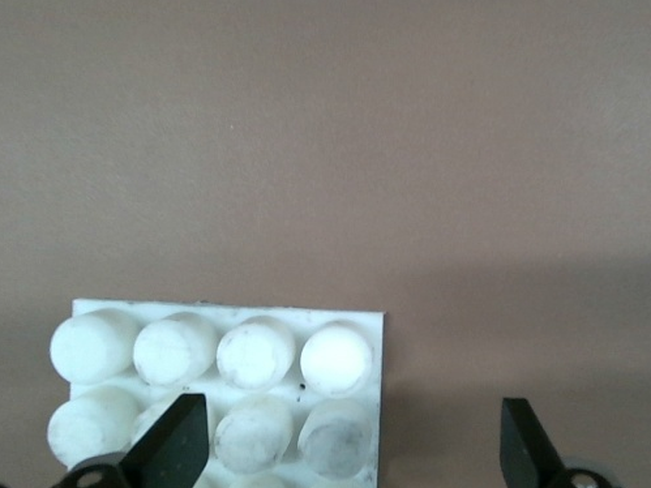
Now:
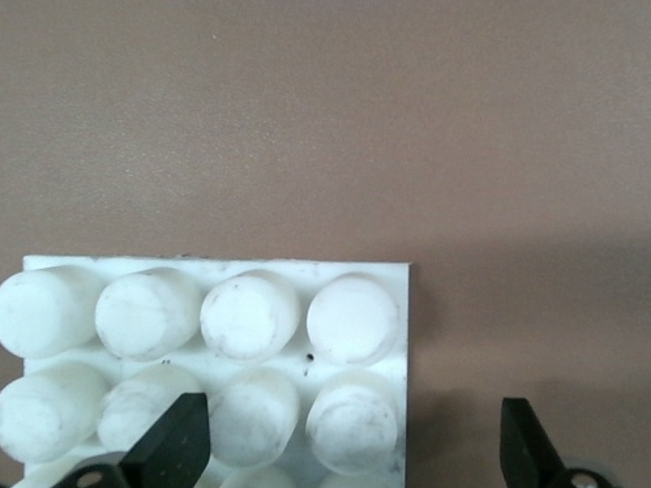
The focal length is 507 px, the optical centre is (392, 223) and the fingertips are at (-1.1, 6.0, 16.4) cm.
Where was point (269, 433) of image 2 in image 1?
[268, 448]
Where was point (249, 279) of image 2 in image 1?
[256, 327]
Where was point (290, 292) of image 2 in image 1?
[288, 335]
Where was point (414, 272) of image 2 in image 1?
[387, 319]
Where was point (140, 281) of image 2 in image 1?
[170, 325]
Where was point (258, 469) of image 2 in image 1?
[259, 476]
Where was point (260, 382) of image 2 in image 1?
[262, 407]
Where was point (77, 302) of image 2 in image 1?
[119, 340]
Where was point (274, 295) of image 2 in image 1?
[275, 339]
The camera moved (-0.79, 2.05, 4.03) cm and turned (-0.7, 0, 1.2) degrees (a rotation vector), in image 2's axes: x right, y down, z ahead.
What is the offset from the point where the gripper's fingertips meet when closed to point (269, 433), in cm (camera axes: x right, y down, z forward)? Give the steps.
Same point in image 1: (268, 448)
Lens distortion: small
Without the rotation = (268, 448) rotated by (0.7, 0, -1.2) degrees = (273, 443)
Parallax in y = 443 - 433 = 10 px
Pixels from centre = 443 - 223 = 220 px
Depth = (focal length · move down - pixels from centre · move ahead) / parallax = (507 · 2.05 - 220 · 4.03) / 10 = (1039.35 - 886.6) / 10 = 152.75 / 10 = 15.3 cm
Right of the camera = (x - centre x) · depth / focal length = (269 - 392) · 15.3 / 507 = -3.7 cm
Down from the camera = (y - centre y) · depth / focal length = (433 - 223) · 15.3 / 507 = 6.3 cm
Offset = (right, down, depth) - fingertips = (-3.7, 6.3, 15.3) - (-1.1, 6.0, 16.4) = (-2.6, 0.3, -1.1) cm
Would the fingertips close on that exact spot? maybe
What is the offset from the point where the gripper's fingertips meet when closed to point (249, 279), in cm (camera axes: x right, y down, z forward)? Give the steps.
Same point in image 1: (256, 327)
Lens distortion: small
Without the rotation = (256, 327) rotated by (0.7, 0, -1.2) degrees = (258, 323)
Parallax in y = 323 - 279 = 44 px
Pixels from centre = 323 - 223 = 100 px
Depth = (focal length · move down - pixels from centre · move ahead) / parallax = (507 · 2.05 - 100 · 4.03) / 44 = (1039.35 - 403) / 44 = 636.35 / 44 = 14.5 cm
Right of the camera = (x - centre x) · depth / focal length = (249 - 392) · 14.5 / 507 = -4.1 cm
Down from the camera = (y - centre y) · depth / focal length = (279 - 223) · 14.5 / 507 = 1.6 cm
Offset = (right, down, depth) - fingertips = (-4.1, 1.6, 14.5) - (-1.1, 6.0, 16.4) = (-3.0, -4.4, -1.9) cm
Would the fingertips close on that exact spot? no
